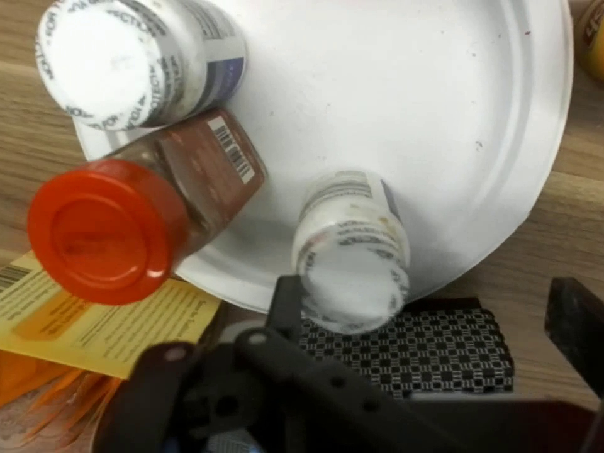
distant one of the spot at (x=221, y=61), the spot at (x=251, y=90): the spot at (x=251, y=90)
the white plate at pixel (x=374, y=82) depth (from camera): 0.211 m
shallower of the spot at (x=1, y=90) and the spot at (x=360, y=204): the spot at (x=360, y=204)
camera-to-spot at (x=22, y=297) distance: 0.232 m
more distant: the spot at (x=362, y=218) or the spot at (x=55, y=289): the spot at (x=55, y=289)
